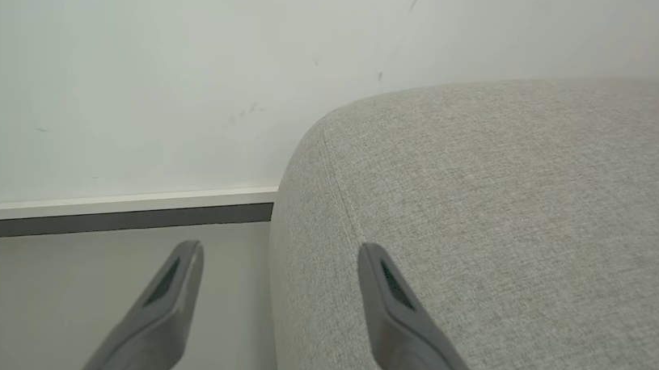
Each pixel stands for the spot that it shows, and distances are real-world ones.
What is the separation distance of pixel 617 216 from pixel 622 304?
50mm

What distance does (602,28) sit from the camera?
59.2 cm

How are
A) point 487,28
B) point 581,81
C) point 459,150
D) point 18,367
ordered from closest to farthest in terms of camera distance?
point 459,150
point 581,81
point 18,367
point 487,28

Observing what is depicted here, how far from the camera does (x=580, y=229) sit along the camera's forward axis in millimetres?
183

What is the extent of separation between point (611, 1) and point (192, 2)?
1.763 ft

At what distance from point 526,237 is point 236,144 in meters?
0.475

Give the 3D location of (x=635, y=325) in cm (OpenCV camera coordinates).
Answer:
(10.9, 5.0, 14.5)

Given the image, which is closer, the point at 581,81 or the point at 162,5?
the point at 581,81

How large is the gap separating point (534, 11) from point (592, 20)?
0.290ft

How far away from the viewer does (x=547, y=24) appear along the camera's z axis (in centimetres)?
57.6

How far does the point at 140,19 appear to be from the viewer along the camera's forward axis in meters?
0.470

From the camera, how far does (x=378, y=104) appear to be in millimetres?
313

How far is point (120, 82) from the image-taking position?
506 mm

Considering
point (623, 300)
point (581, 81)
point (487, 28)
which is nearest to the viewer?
point (623, 300)

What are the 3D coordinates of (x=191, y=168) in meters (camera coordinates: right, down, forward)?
(-0.215, -0.027, 0.599)

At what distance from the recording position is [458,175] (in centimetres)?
22.2

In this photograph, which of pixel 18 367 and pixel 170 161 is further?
pixel 170 161

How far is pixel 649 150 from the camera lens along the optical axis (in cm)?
22.7

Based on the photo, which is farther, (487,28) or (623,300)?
(487,28)

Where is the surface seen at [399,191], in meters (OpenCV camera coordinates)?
(0.038, 0.004, 0.224)

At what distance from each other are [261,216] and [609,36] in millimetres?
568

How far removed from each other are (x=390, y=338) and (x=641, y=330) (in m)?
0.117

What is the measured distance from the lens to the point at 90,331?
0.484 metres
